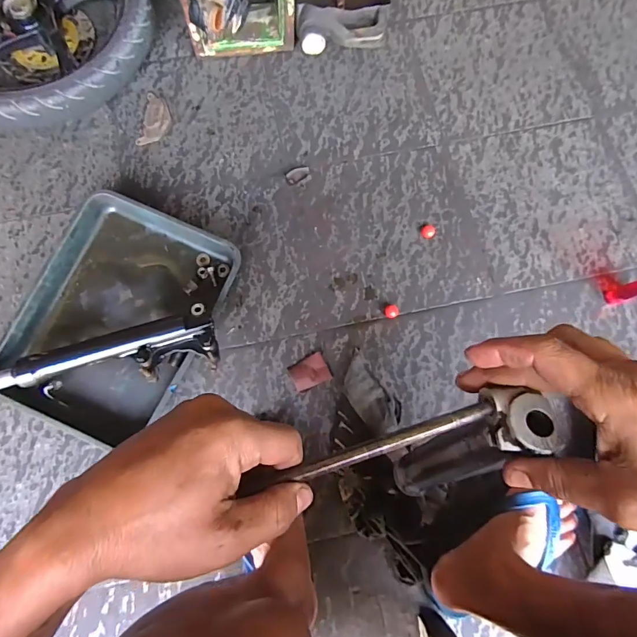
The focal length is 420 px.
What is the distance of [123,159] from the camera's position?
28.51 inches

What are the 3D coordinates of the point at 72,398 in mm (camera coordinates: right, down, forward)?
(-400, 127, 665)

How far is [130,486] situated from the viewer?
206 millimetres

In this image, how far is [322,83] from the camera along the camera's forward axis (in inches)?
30.61

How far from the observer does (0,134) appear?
713 mm

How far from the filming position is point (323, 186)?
734mm

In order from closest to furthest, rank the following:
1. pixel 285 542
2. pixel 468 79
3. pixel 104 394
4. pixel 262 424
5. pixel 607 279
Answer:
1. pixel 262 424
2. pixel 285 542
3. pixel 104 394
4. pixel 607 279
5. pixel 468 79

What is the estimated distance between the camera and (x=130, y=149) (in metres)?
0.728

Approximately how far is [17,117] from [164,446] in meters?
0.759

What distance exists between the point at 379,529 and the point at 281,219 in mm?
498

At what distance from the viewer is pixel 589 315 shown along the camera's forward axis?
701mm

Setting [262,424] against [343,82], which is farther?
[343,82]

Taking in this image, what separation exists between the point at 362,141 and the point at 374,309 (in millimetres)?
318

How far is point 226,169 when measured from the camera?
732 millimetres

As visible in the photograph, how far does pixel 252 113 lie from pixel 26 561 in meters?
0.752

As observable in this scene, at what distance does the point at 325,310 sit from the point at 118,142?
0.490 m

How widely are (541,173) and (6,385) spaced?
93.2cm

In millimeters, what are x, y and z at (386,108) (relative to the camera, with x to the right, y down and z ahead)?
(127, -398, 768)

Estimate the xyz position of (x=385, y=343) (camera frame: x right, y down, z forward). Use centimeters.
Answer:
(10.6, 3.7, 68.2)

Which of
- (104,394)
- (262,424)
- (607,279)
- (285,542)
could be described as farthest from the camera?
(607,279)

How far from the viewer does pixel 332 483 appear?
0.634m

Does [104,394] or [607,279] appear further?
[607,279]

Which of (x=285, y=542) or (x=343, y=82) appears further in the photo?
(x=343, y=82)
